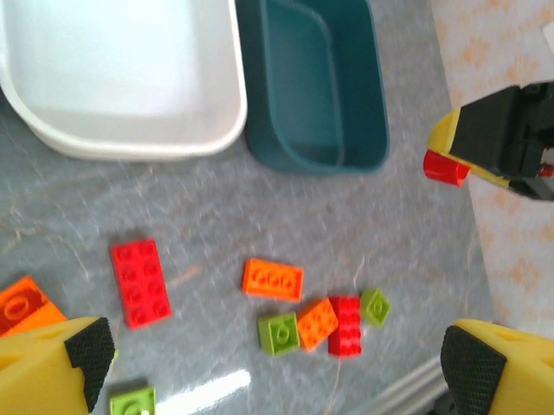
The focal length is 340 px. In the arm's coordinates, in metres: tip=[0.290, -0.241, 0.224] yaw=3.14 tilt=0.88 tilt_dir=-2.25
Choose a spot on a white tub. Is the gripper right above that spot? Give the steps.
White tub: pixel (122, 70)
Where the gripper would land: (117, 299)
Gap right in the image ≈ -0.008 m
Gap up in the image ≈ 0.190 m
Image right, in the arm's axes = (cos(yaw), sin(yaw)) = (cos(3.14), sin(3.14)) = (-1.000, 0.002)
Image up, in the arm's axes = (-sin(yaw), cos(yaw)) = (-0.002, -1.000)
Move = gap right · image right + gap up · image up = -0.008 · (-1.000, 0.002) + 0.190 · (-0.002, -1.000) = (0.008, -0.190) m
New position = tip + move = (0.290, -0.241) + (0.008, -0.190) = (0.298, -0.431) m
Length of the move = √(0.008² + (-0.190)²) = 0.190 m
Lined up (within 0.02 m)? 0.190 ≥ 0.02, so no
